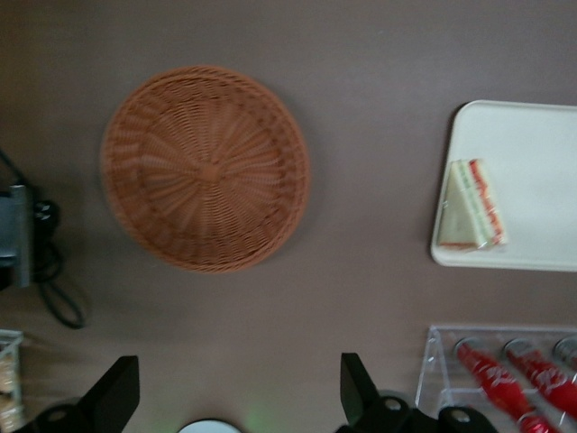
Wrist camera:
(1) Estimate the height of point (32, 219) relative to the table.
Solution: Measured up from the table, point (32, 219) is at 4.9cm.
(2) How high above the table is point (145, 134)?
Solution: Point (145, 134) is 1.8cm above the table.
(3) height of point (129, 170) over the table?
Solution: Relative to the table, the height of point (129, 170) is 2.8cm.
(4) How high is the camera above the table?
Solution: The camera is 54.7cm above the table.
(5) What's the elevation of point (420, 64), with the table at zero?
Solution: Relative to the table, the height of point (420, 64) is 0.0cm.
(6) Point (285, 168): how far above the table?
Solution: Relative to the table, the height of point (285, 168) is 1.6cm.
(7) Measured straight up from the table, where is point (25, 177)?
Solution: Point (25, 177) is 0.0cm above the table.
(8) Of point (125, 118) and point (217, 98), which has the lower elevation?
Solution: The one that's lower is point (217, 98).
